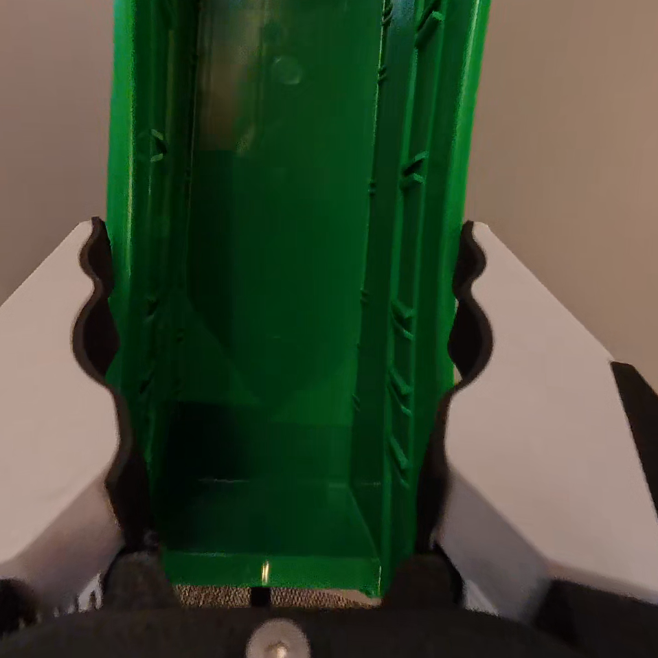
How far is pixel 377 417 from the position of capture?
0.646ft

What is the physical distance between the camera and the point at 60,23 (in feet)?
0.831

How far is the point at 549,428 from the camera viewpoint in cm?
8.1

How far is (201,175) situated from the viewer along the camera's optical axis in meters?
0.205

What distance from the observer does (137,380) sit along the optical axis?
15.6cm

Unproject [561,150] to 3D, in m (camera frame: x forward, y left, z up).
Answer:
(0.300, -0.123, 0.099)

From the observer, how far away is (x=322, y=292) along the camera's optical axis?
0.218 m

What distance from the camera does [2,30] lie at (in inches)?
9.86

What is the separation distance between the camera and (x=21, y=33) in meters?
0.252

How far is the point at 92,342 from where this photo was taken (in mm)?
94
